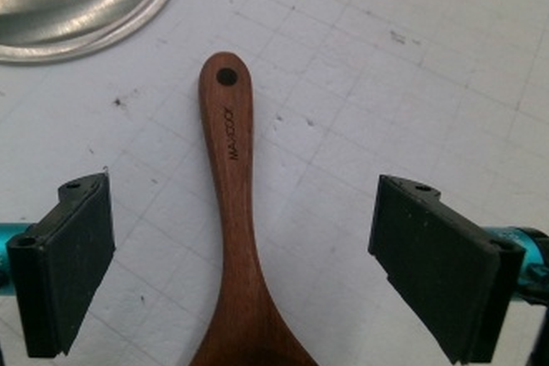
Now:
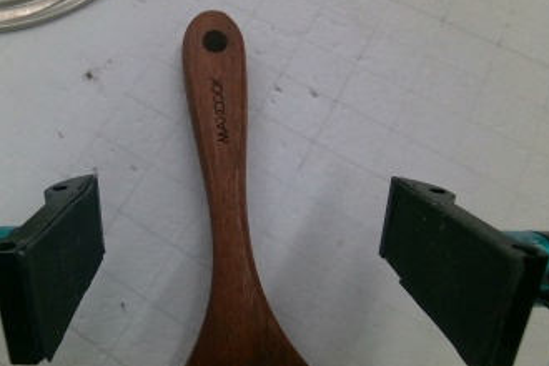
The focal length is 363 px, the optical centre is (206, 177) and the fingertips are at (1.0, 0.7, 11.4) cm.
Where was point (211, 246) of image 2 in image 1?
[222, 248]
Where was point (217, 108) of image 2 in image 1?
[228, 132]
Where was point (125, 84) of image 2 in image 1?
[149, 110]
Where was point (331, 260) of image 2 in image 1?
[325, 264]
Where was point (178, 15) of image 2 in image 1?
[195, 55]
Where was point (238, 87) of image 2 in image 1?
[246, 115]
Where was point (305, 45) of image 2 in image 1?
[302, 83]
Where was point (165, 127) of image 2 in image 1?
[182, 147]
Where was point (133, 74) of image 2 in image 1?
[156, 102]
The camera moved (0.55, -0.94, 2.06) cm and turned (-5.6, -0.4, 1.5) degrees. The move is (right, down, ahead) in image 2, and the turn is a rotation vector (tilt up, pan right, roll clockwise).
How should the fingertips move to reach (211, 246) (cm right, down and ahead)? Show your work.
Same point in image 1: (222, 248)
Lens distortion: small
With the camera's turn undone = (222, 248) rotated by (5.6, 0.4, -1.5) degrees = (226, 211)
Parallax in y = 211 - 246 = -35 px
Pixels from centre = 211 - 177 = 34 px
Depth = (focal length × move down - pixels from centre × move ahead) / parallax = (363 × (-0.94) - 34 × 2.06) / (-35) = (-341.22 - 70.04) / (-35) = -411.26 / (-35) = 11.8 cm
Right of the camera = (x - centre x) × depth / focal length = (211 - 206) × 11.8 / 363 = 0.2 cm
Down from the camera = (y - centre y) × depth / focal length = (246 - 177) × 11.8 / 363 = 2.2 cm
Offset = (right, down, depth) - fingertips = (0.2, 2.2, 11.8) - (1.0, 0.7, 11.4) = (-0.8, 1.5, 0.4) cm
Between the fingers? maybe
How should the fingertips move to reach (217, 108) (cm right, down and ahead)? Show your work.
Same point in image 1: (228, 132)
Lens distortion: small
With the camera's turn undone = (228, 132) rotated by (5.6, 0.4, -1.5) degrees = (229, 95)
Parallax in y = 95 - 108 = -13 px
Pixels from centre = 95 - 177 = -82 px
Depth = (focal length × move down - pixels from centre × move ahead) / parallax = (363 × (-0.94) - (-82) × 2.06) / (-13) = (-341.22 - (-168.92)) / (-13) = -172.3 / (-13) = 13.3 cm
Right of the camera = (x - centre x) × depth / focal length = (217 - 206) × 13.3 / 363 = 0.4 cm
Down from the camera = (y - centre y) × depth / focal length = (108 - 177) × 13.3 / 363 = -2.5 cm
Offset = (right, down, depth) - fingertips = (0.4, -2.5, 13.3) - (1.0, 0.7, 11.4) = (-0.6, -3.2, 1.9) cm
Between the fingers? no
